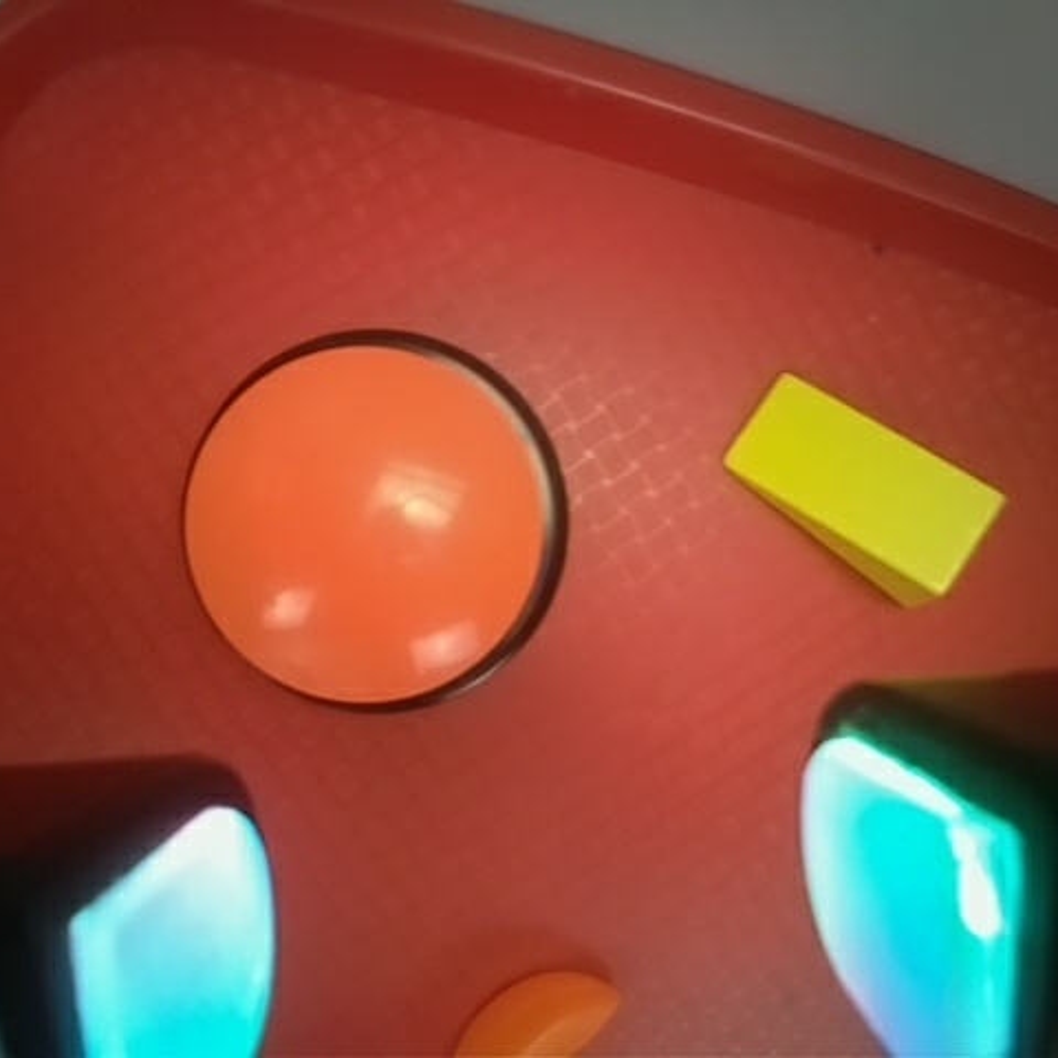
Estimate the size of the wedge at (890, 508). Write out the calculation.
True size ≈ 6.3 cm
Opposite edges: (752, 416), (968, 560)
Size in pixels = √((968 - 752)² + (560 - 416)²) = 260 px
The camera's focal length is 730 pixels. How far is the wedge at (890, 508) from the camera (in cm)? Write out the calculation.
Depth = focal length · true size / size in pixels = 730 · 6.3 / 260 = 17.7 cm
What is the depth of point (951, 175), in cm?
19.0
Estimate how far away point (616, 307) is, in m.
0.183
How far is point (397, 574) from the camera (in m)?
0.146
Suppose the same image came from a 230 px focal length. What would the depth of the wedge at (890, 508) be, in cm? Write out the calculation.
Depth = focal length · true size / size in pixels = 230 · 6.3 / 260 = 5.6 cm
